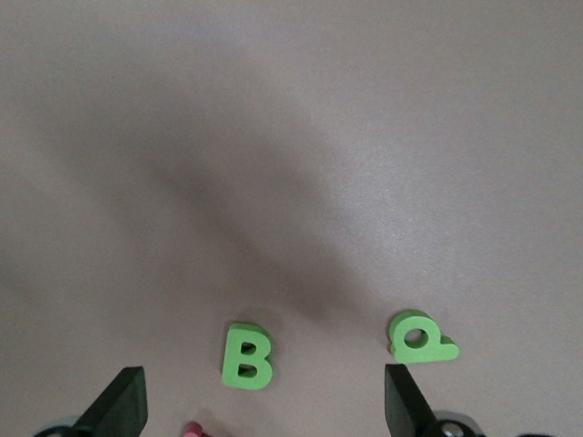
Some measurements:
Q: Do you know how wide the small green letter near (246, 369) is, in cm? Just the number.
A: 2.1
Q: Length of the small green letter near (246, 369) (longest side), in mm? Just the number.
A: 34
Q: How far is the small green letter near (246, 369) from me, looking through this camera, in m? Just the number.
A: 0.209
